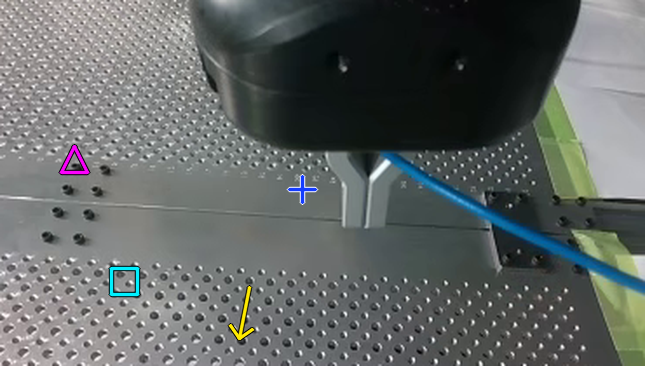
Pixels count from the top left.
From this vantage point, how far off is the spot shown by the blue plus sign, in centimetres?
Depth: 58.0 centimeters.
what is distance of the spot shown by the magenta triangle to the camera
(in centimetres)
The depth is 58.2 centimeters.
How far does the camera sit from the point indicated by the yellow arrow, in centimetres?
46.8 centimeters or so.
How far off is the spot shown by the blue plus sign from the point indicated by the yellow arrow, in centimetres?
Estimated: 18.1 centimeters.
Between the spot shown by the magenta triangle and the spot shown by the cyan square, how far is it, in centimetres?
I get 17.2 centimeters.
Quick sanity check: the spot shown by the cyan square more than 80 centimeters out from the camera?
No
